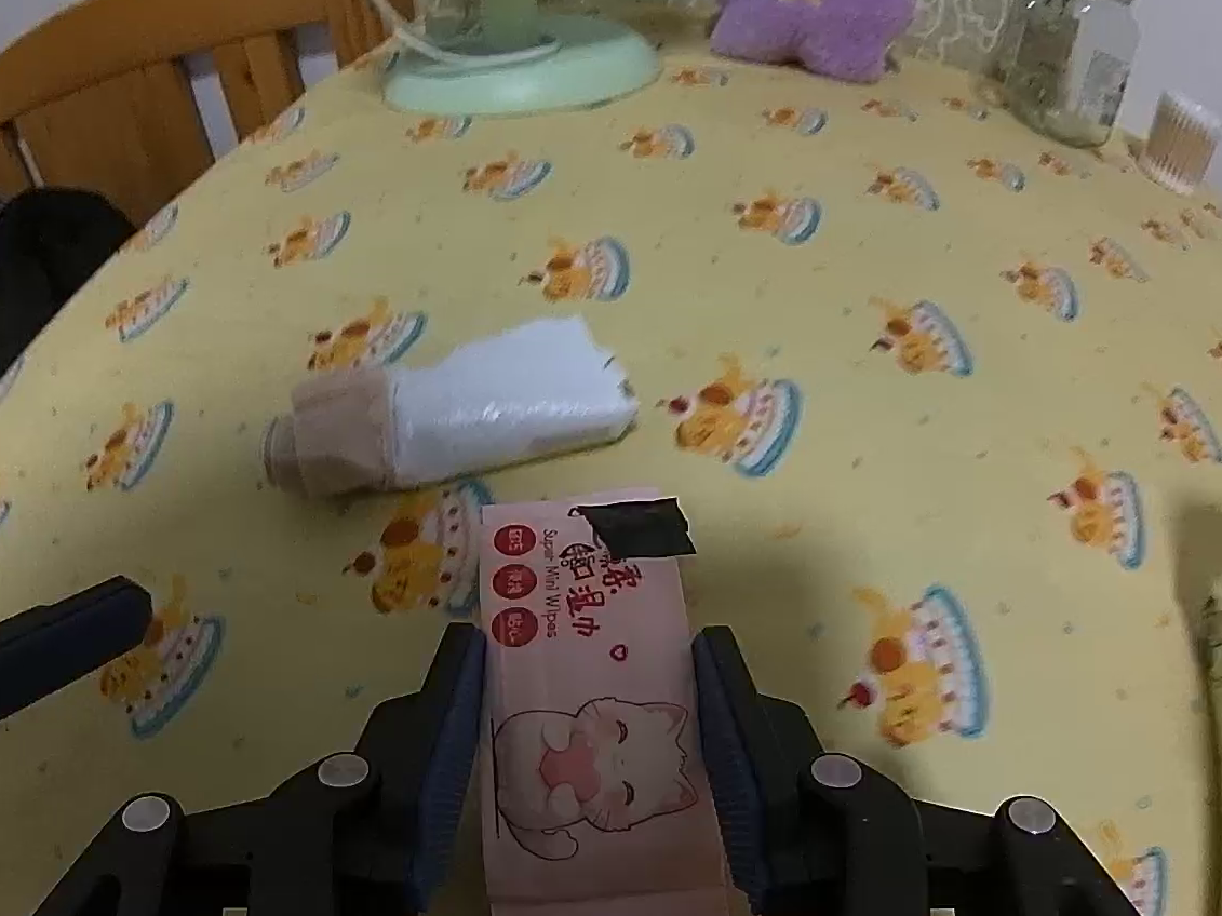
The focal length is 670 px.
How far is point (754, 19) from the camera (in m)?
0.350
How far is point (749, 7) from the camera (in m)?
0.345
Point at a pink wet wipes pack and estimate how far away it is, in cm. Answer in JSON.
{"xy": [594, 732], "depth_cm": 10.8}
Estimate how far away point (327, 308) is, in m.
0.215
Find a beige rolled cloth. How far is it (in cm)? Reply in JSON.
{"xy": [324, 446], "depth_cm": 14.9}
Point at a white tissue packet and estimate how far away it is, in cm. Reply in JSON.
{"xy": [508, 408], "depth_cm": 15.8}
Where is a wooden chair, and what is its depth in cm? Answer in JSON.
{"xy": [130, 84], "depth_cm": 53.8}
